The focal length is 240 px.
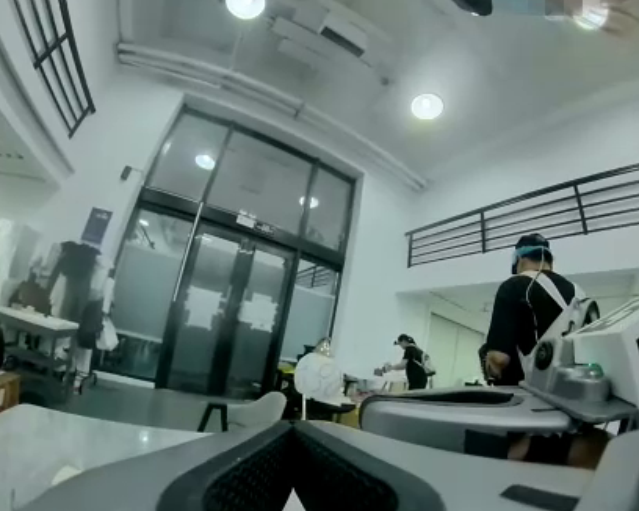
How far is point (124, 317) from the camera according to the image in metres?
2.426

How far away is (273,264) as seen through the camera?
3.716m

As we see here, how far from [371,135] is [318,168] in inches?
48.75

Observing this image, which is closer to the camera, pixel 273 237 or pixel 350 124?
pixel 273 237

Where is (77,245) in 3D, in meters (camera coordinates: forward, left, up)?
(1.848, 2.599, 0.257)

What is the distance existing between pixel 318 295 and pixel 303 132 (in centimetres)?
293.3

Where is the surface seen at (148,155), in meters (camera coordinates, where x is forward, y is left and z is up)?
(2.742, 2.271, 1.483)

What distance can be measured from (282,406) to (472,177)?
15.771 feet

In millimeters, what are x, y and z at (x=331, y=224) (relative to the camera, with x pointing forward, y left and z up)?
(4527, -222, 575)

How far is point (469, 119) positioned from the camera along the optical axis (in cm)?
376.0

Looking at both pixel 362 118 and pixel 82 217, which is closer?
pixel 82 217

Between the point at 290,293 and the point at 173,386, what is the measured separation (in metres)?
2.253

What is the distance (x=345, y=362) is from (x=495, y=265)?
2715mm

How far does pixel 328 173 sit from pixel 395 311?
2.985 metres

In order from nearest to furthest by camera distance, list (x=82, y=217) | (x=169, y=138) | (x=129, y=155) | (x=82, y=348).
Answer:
1. (x=82, y=348)
2. (x=82, y=217)
3. (x=129, y=155)
4. (x=169, y=138)

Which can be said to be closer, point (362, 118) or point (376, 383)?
point (376, 383)

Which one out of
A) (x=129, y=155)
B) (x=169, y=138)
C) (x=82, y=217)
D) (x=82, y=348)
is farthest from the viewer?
(x=169, y=138)

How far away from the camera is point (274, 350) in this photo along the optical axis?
3354 mm

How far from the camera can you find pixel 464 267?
356.8 cm

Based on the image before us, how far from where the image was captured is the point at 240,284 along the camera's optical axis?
336.3cm

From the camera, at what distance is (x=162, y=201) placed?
9.696ft

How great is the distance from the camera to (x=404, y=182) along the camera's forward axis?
5.114 metres

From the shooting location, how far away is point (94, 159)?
233.2 cm
